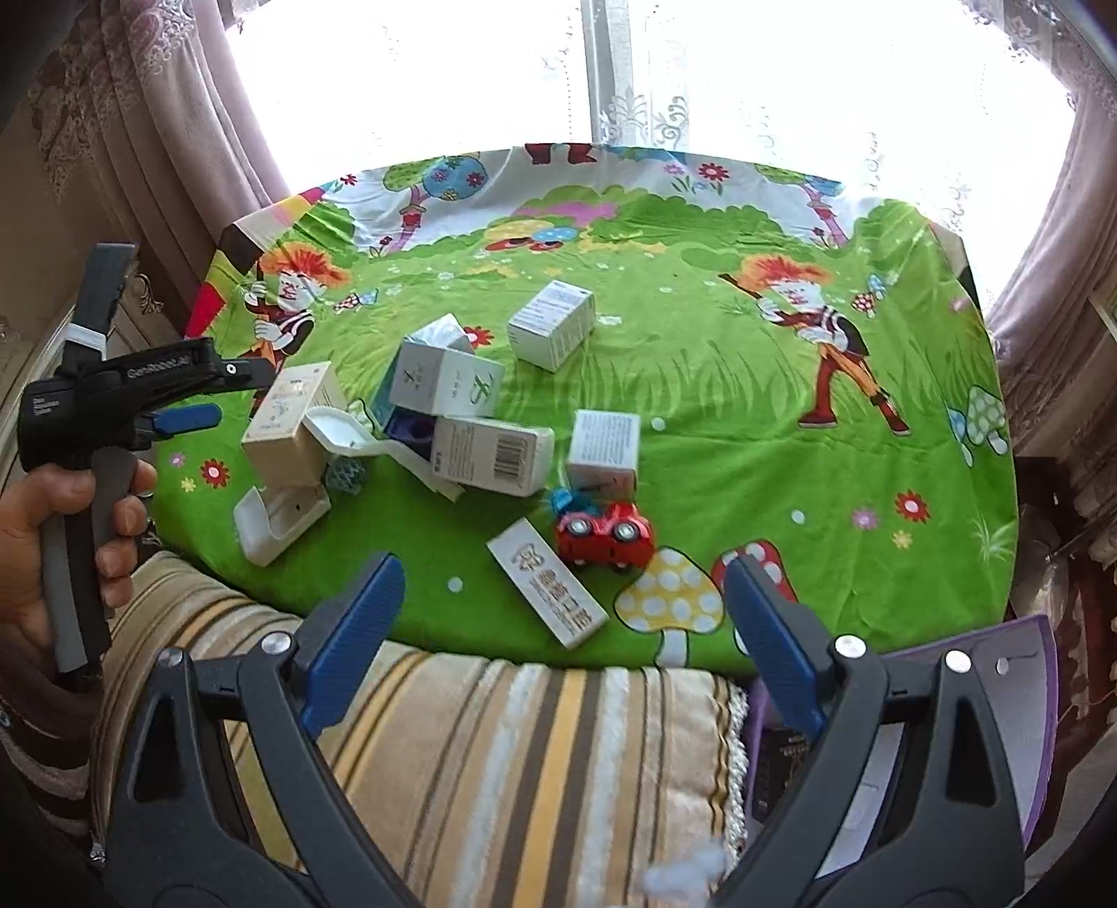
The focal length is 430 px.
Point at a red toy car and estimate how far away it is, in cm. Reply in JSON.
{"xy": [618, 537], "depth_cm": 22.5}
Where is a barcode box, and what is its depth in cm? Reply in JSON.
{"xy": [490, 455], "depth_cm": 25.3}
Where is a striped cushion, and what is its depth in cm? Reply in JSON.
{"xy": [502, 783], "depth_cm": 12.8}
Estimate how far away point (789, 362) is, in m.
0.34
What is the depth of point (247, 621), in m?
0.20
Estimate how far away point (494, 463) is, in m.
0.25
